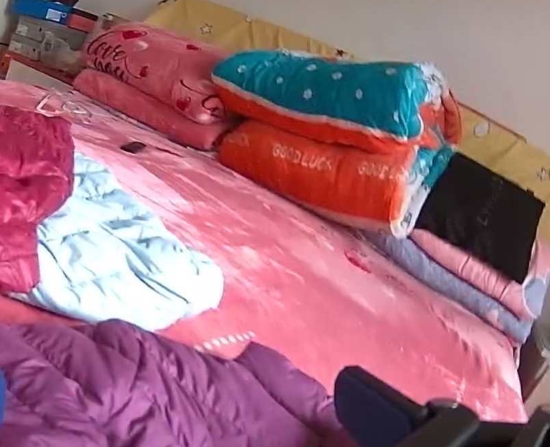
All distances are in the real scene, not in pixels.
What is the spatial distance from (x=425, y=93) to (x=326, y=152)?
1.004 ft

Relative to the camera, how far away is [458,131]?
1.523 m

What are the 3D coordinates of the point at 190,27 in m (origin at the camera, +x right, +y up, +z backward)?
(-0.327, 0.825, -1.997)

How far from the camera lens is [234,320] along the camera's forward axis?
0.562 m

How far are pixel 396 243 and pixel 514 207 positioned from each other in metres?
0.394

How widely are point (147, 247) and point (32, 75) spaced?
182.2 cm

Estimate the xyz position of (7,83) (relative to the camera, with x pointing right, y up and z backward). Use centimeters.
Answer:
(-75.9, 42.4, -128.8)

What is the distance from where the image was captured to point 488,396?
2.503ft

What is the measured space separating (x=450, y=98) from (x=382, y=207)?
0.485m

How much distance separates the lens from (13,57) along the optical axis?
2.016m

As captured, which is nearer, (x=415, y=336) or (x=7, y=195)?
(x=7, y=195)

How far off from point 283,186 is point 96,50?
86.3 cm

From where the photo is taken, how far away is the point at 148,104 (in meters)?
1.540

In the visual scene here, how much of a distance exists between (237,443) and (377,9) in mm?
1831

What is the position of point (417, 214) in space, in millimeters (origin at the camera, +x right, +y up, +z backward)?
(390, 27, -1342)

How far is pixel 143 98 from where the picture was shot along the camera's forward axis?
155.2 cm

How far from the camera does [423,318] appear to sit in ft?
3.371

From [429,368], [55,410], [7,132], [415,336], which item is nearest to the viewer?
[55,410]

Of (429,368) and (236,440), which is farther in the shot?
(429,368)

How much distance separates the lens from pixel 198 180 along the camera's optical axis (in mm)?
1122

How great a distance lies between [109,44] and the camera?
64.19 inches

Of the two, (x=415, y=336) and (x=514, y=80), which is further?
(x=514, y=80)

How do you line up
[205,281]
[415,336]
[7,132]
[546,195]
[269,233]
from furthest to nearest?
[546,195] → [269,233] → [415,336] → [205,281] → [7,132]
